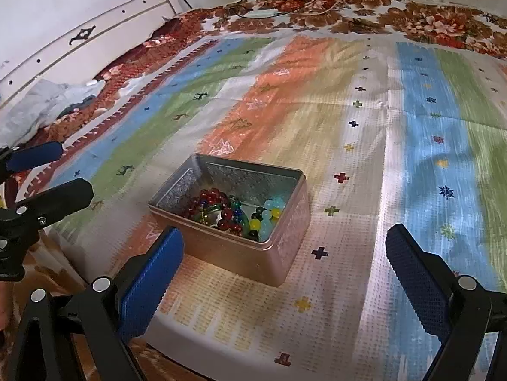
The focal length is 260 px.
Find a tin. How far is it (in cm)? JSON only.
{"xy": [247, 256], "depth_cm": 20.6}
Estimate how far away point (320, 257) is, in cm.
24.6
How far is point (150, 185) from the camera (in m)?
0.349
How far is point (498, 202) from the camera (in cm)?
26.4
